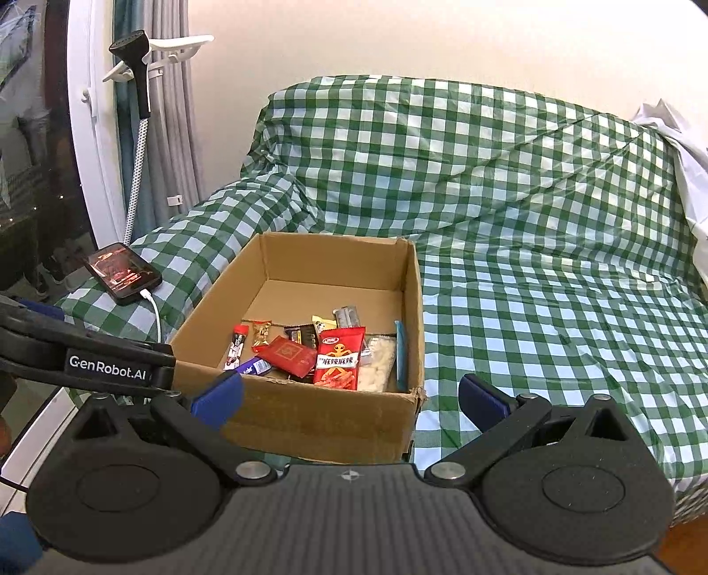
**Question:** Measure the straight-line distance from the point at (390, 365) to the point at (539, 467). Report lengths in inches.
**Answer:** 14.4 inches

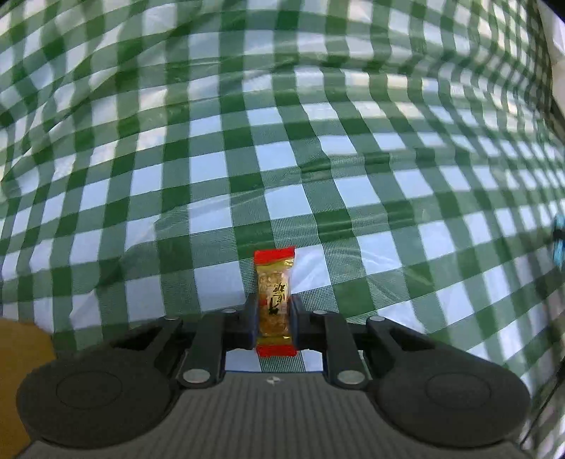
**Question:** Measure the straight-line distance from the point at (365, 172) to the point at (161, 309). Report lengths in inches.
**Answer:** 7.9 inches

